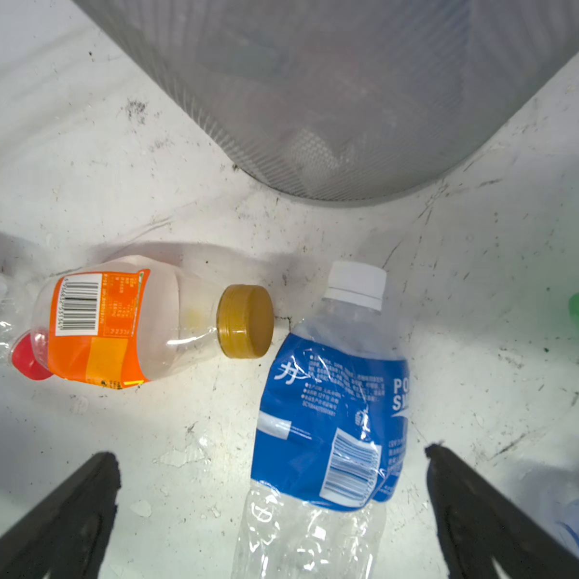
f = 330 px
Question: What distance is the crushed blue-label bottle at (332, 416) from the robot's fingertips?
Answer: 0.071m in a straight line.

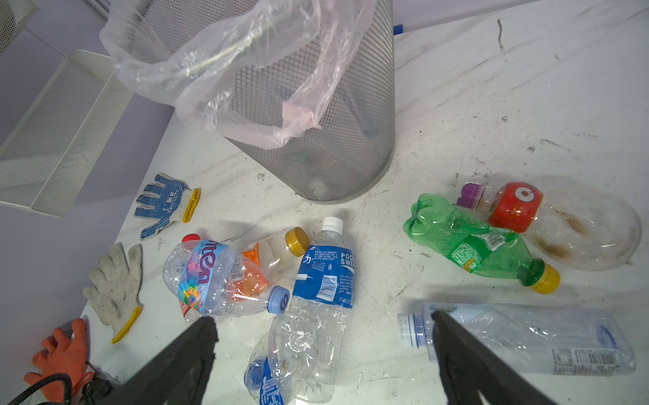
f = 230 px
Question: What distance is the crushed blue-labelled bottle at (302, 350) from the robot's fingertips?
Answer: 0.183m in a straight line.

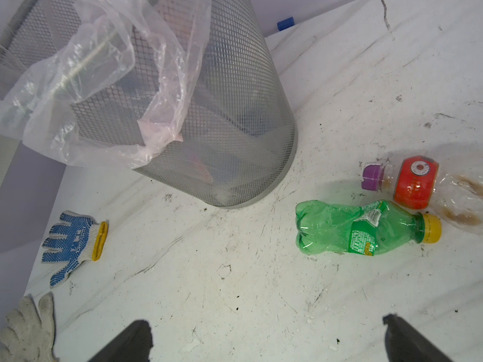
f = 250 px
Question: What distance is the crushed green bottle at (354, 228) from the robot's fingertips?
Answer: 0.206m in a straight line.

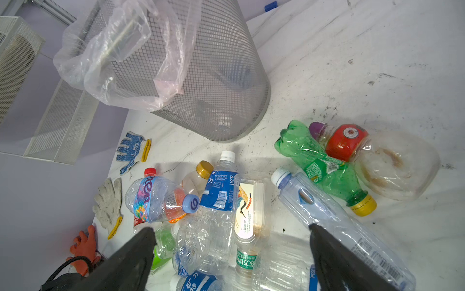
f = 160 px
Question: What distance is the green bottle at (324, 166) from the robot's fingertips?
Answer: 0.212m in a straight line.

